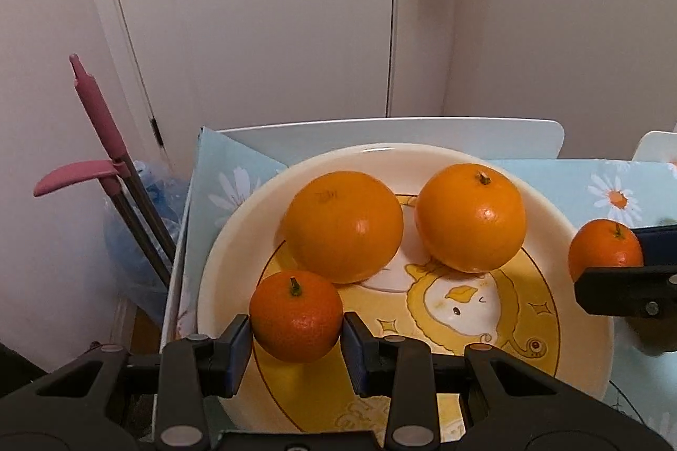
Across, is the small dark-orange tangerine at x=296, y=317 bigger than 2 cm?
Answer:
yes
Could you work out the distance between the small dark-orange tangerine at x=296, y=317 and the cream cartoon-printed plate at x=582, y=322? No need to be exact. Use a full sentence.
Answer:
A straight line from the small dark-orange tangerine at x=296, y=317 to the cream cartoon-printed plate at x=582, y=322 would be 15 cm long.
Please tell me the depth of the small dark-orange tangerine at x=296, y=317 as seen from the camera. No need to be exact. Use a full sentence.
Answer:
The distance between the camera and the small dark-orange tangerine at x=296, y=317 comes out to 14 cm.
